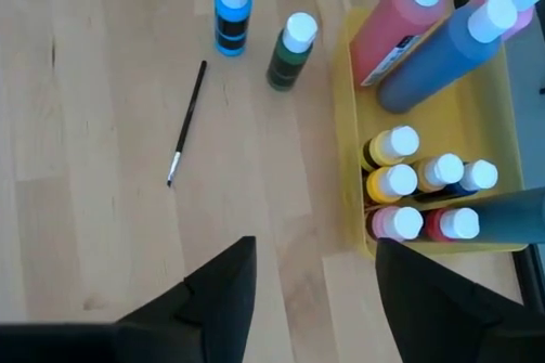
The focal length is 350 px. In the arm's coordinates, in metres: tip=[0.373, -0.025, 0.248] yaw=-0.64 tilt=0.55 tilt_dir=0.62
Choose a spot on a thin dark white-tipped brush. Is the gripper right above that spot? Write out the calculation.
Thin dark white-tipped brush: at (186, 122)
Where the gripper would land: (249, 251)
Error right in the image ≈ -0.069 m
Error up in the image ≈ 0.131 m
Image right, in the arm's axes = (cos(yaw), sin(yaw)) = (cos(-0.64), sin(-0.64)) = (0.802, -0.597)
Image up, in the arm's axes = (-sin(yaw), cos(yaw)) = (0.597, 0.802)
Move = error right * image right + error up * image up = -0.069 * (0.802, -0.597) + 0.131 * (0.597, 0.802) = (0.023, 0.146) m
New position = tip + move = (0.373, -0.025) + (0.023, 0.146) = (0.396, 0.121) m
Length of the move = sqrt(0.023^2 + 0.146^2) = 0.148 m
Lined up (within 0.02 m)? 0.148 >= 0.02, so no
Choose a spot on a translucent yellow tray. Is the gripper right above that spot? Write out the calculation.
Translucent yellow tray: at (506, 108)
Where the gripper would land: (249, 251)
Error right in the image ≈ 0.278 m
Error up in the image ≈ 0.158 m
Image right, in the arm's axes = (cos(yaw), sin(yaw)) = (cos(-0.64), sin(-0.64)) = (0.802, -0.597)
Image up, in the arm's axes = (-sin(yaw), cos(yaw)) = (0.597, 0.802)
Move = error right * image right + error up * image up = 0.278 * (0.802, -0.597) + 0.158 * (0.597, 0.802) = (0.317, -0.039) m
New position = tip + move = (0.373, -0.025) + (0.317, -0.039) = (0.690, -0.064) m
Length of the move = sqrt(0.317^2 + (-0.039)^2) = 0.319 m
Lined up (within 0.02 m)? 0.319 >= 0.02, so no
